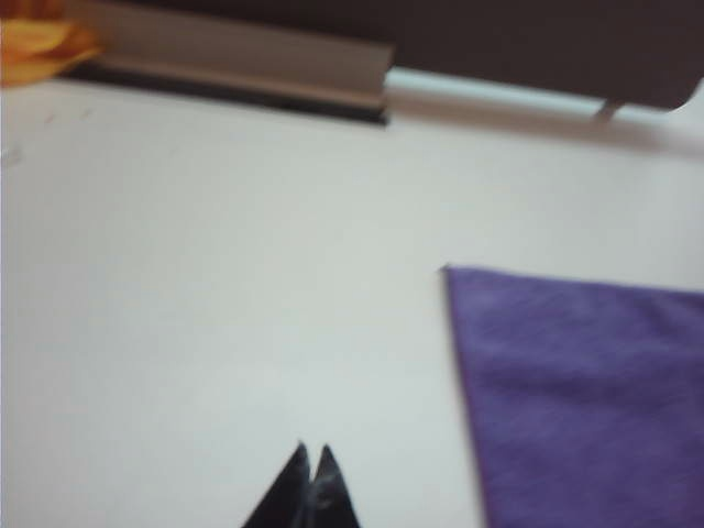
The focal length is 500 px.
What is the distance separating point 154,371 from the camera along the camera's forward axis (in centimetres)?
25.5

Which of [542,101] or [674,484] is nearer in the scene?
[674,484]

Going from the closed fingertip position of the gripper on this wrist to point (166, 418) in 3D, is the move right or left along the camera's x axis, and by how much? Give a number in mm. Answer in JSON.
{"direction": "left", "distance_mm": 82}

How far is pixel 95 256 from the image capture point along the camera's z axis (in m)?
0.312

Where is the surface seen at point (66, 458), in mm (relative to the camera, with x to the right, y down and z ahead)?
(-126, 82, 214)

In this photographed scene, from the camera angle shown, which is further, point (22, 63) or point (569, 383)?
point (22, 63)

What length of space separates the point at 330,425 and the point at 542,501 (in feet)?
0.333

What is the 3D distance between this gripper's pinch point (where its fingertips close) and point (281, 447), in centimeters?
15.0

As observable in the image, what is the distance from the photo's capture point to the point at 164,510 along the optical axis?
0.671ft

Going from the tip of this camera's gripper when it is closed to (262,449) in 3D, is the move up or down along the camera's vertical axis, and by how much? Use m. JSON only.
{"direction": "down", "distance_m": 0.047}

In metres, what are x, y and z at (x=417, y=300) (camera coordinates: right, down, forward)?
(0.037, 0.023, 0.330)

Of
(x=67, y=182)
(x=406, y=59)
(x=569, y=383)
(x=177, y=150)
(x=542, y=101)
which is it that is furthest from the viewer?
(x=542, y=101)

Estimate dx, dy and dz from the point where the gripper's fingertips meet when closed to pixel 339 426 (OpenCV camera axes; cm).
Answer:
(-0.2, 4.2, 15.3)

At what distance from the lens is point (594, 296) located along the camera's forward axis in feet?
1.190

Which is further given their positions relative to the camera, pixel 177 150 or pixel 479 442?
pixel 177 150

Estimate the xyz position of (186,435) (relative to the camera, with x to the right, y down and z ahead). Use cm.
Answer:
(-8.1, 7.8, 23.2)

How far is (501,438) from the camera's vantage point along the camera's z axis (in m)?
0.245

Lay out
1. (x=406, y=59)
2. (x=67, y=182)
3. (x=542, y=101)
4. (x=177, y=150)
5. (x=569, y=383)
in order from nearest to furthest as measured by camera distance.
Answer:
(x=569, y=383), (x=67, y=182), (x=177, y=150), (x=406, y=59), (x=542, y=101)

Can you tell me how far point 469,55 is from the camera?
0.608 metres

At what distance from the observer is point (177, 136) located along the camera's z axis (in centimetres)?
44.9

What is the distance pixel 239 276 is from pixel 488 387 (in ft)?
0.545

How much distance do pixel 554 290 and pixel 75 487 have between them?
1.013ft

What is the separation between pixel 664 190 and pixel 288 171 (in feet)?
1.295

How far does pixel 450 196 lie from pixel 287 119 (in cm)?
19.4

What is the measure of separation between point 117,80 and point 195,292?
34.1 centimetres

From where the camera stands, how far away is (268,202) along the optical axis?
1.282 feet

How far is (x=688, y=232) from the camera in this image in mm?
466
